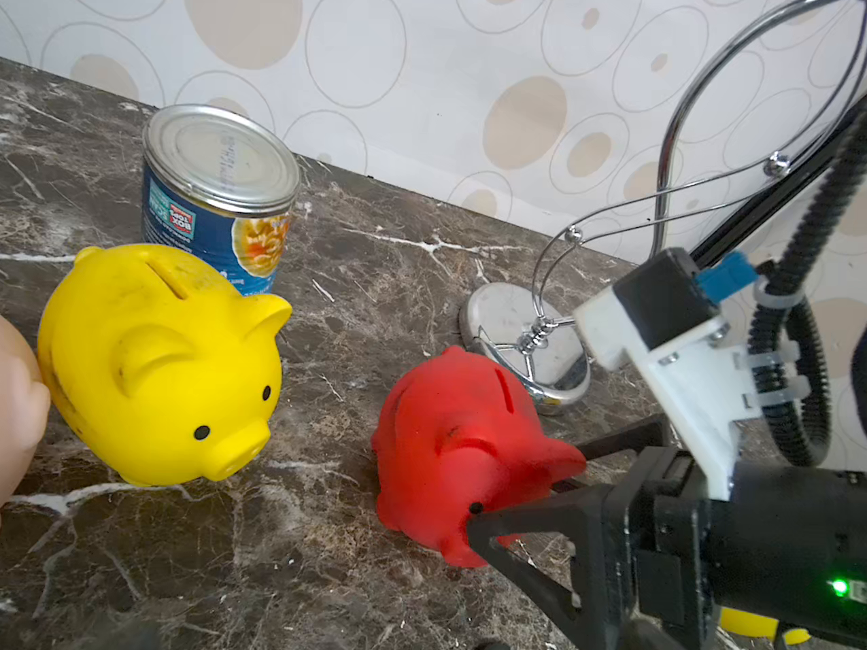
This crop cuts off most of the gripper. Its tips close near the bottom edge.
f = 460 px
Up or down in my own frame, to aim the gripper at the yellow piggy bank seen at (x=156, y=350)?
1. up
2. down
1
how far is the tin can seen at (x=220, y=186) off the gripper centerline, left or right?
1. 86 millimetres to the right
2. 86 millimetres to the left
2
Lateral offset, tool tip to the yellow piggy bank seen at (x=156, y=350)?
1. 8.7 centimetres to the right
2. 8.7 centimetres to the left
2
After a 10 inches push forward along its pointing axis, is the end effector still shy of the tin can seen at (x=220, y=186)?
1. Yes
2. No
2
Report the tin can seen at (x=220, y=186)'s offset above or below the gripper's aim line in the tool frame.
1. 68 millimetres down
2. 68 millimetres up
2
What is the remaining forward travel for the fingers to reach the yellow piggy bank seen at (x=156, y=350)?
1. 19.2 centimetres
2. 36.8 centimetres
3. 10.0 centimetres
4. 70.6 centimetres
3
